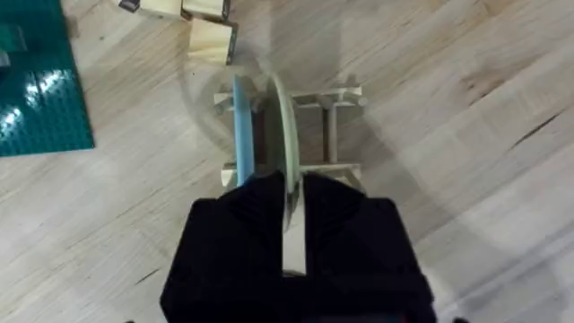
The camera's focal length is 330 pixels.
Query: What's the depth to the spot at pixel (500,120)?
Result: The spot at pixel (500,120) sits about 12.1 in away.
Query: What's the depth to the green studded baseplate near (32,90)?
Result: The green studded baseplate near (32,90) sits about 11.0 in away.
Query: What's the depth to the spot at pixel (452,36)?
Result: The spot at pixel (452,36) sits about 11.3 in away.
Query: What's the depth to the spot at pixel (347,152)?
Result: The spot at pixel (347,152) sits about 12.1 in away.
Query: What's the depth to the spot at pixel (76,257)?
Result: The spot at pixel (76,257) sits about 12.8 in away.
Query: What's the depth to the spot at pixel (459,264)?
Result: The spot at pixel (459,264) sits about 13.5 in away.
